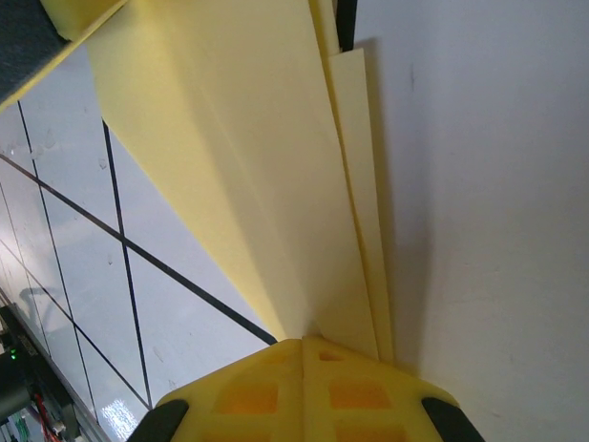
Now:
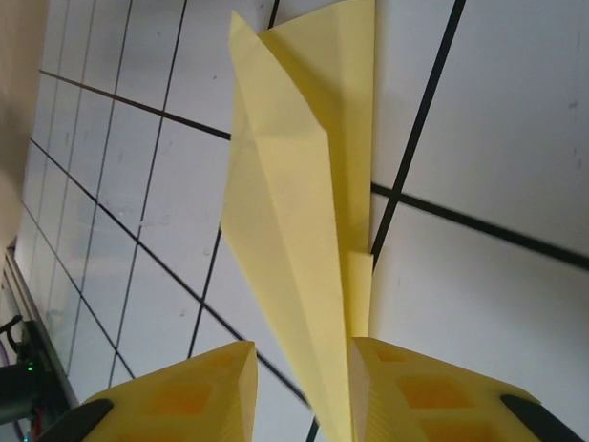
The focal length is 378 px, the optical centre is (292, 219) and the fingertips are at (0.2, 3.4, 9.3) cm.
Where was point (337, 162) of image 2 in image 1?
out of view
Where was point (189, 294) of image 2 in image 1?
[107, 233]
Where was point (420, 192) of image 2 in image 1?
out of view
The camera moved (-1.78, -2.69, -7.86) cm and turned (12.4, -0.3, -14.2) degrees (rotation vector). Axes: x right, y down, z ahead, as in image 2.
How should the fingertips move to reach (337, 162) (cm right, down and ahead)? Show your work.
In image 1: out of view, so can't triangulate
Depth ≈ 15.5 cm
Right of the camera = (x - centre x) * depth / focal length = (337 - 292) * 15.5 / 378 = 1.8 cm
Down from the camera = (y - centre y) * depth / focal length = (162 - 219) * 15.5 / 378 = -2.3 cm
From the fingertips = (right, down, depth) - fingertips = (1.8, -2.3, 15.5) - (0.2, 3.4, 9.3) = (1.6, -5.7, 6.2) cm
Between the fingers? no
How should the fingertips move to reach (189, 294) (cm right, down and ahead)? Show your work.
In image 1: (107, 233)
Lens distortion: small
Without the rotation = (107, 233) rotated by (-12.4, 0.3, 14.2) degrees = (98, 269)
Parallax in x = 98 - 189 = -91 px
Pixels from centre = 98 - 292 = -194 px
Depth = (focal length * move right - pixels from centre * move ahead) / parallax = (378 * (-1.78) - (-194) * (-7.86)) / (-91) = (-672.84 - 1524.84) / (-91) = -2197.68 / (-91) = 24.2 cm
Right of the camera = (x - centre x) * depth / focal length = (189 - 292) * 24.2 / 378 = -6.6 cm
Down from the camera = (y - centre y) * depth / focal length = (294 - 219) * 24.2 / 378 = 4.8 cm
From the fingertips = (right, down, depth) - fingertips = (-6.6, 4.8, 24.2) - (0.2, 3.4, 9.3) = (-6.8, 1.4, 14.9) cm
Between the fingers? no
